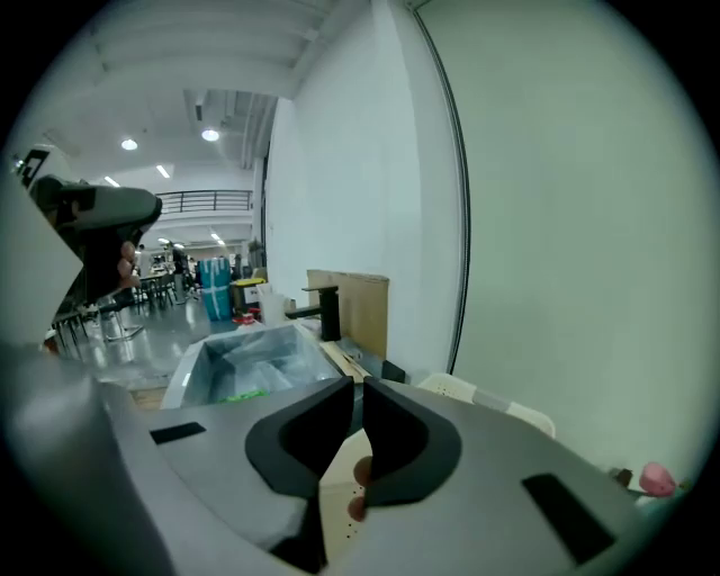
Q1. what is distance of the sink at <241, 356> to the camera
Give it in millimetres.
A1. 538 millimetres

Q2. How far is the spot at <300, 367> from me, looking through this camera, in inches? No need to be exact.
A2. 23 inches

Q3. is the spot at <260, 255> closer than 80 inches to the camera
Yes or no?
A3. no

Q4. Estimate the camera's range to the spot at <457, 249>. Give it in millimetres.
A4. 445 millimetres

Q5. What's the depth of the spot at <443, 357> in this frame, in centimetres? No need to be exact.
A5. 49 centimetres

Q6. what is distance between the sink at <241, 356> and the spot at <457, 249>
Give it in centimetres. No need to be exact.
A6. 82 centimetres

